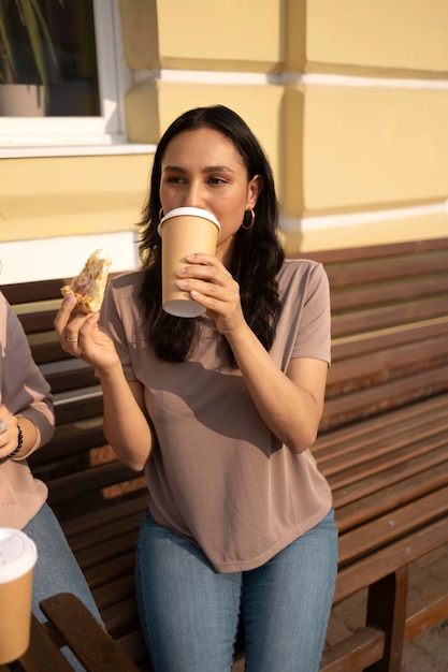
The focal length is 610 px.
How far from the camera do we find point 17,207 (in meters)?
2.46

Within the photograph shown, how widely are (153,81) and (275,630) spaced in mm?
2241

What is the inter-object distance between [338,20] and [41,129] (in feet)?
4.94

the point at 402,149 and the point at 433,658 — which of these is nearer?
the point at 433,658

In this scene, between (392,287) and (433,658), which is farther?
(392,287)

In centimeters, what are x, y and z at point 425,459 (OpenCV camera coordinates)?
(81, 50, 245)

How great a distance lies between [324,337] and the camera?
1.62 metres

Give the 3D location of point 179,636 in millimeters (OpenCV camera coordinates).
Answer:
(-103, 700, 1424)

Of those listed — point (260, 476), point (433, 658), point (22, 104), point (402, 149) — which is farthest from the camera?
point (402, 149)

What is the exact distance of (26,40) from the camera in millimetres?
2695

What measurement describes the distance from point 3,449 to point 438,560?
2184 mm

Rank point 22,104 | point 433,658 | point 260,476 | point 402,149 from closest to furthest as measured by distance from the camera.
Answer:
point 260,476 < point 433,658 < point 22,104 < point 402,149

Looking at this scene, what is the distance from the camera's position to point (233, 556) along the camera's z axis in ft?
5.02

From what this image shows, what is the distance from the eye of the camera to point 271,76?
2.99 meters

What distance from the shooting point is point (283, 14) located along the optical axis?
9.48 ft

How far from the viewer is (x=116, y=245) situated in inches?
108

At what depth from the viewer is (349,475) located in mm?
2320

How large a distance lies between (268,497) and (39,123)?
2052 mm

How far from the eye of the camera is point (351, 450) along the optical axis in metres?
2.50

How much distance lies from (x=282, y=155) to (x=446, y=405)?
4.88 ft

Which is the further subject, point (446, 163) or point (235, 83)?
point (446, 163)

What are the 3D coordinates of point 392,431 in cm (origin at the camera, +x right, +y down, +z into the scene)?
(74, 41, 266)

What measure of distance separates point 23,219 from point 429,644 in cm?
234
